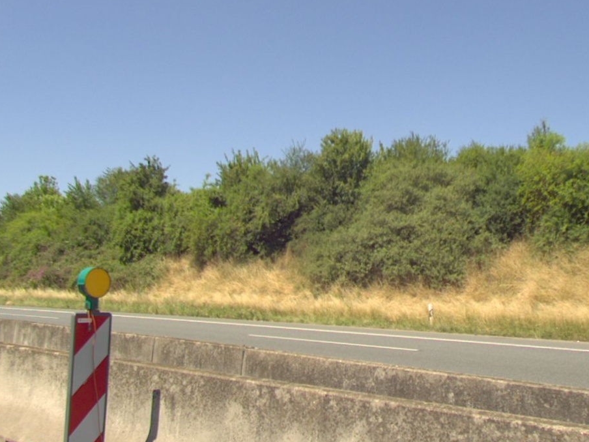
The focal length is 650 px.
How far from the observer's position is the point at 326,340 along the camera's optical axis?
18505 mm

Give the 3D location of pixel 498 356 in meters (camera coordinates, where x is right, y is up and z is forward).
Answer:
(4.61, -2.97, 14.35)

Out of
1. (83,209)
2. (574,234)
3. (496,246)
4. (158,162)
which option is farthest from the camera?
(83,209)

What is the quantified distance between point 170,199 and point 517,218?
26.9 metres

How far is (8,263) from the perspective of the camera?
200 ft

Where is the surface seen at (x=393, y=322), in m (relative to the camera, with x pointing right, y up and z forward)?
(3.75, -3.73, 24.30)

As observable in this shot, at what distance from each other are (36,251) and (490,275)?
1712 inches

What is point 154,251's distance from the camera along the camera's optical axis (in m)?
47.7

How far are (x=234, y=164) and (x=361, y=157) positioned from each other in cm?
1146

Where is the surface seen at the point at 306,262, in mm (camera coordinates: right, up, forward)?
(678, -2188, 35133)

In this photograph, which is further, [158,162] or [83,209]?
[83,209]

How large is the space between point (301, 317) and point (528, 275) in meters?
9.69

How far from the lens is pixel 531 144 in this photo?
30.3 m

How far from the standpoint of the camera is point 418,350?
1571 cm

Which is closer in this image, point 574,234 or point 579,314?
point 579,314

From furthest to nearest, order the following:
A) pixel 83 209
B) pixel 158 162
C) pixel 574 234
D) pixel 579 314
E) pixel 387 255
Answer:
pixel 83 209 > pixel 158 162 > pixel 387 255 > pixel 574 234 > pixel 579 314

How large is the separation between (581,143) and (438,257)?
332 inches

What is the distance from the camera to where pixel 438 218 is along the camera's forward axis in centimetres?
3024

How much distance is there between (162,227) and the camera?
48.7m

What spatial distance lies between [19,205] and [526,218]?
191 ft

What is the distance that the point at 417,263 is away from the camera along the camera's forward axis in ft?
96.0

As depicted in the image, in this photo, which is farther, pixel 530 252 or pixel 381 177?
pixel 381 177

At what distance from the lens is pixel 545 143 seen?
3074 centimetres
